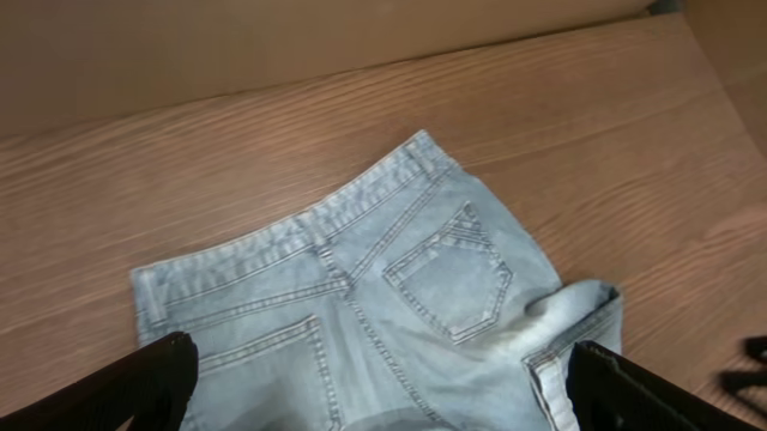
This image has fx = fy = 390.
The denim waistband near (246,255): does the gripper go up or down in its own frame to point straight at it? down
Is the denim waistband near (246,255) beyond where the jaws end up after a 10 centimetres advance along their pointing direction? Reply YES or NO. YES
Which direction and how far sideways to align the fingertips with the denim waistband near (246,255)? left 13.6 centimetres
